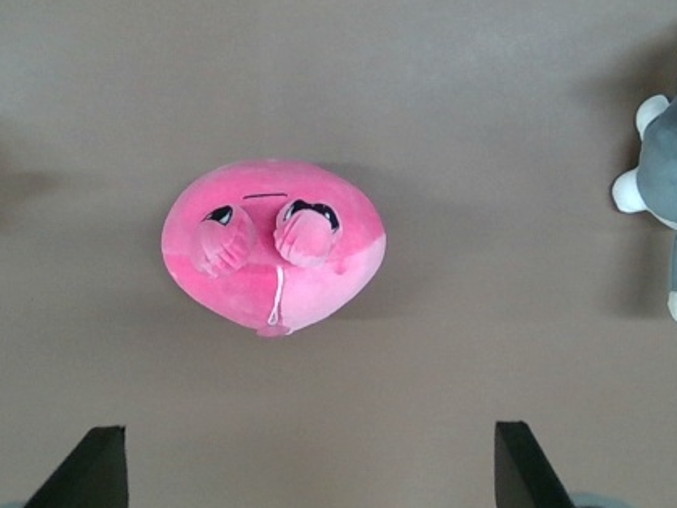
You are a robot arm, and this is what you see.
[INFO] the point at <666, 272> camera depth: 60.8 cm.
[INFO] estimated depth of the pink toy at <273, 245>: 47.3 cm.
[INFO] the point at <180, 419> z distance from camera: 67.6 cm.
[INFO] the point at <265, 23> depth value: 58.1 cm.
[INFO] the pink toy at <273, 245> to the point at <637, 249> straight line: 36.6 cm.
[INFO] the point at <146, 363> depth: 66.4 cm.
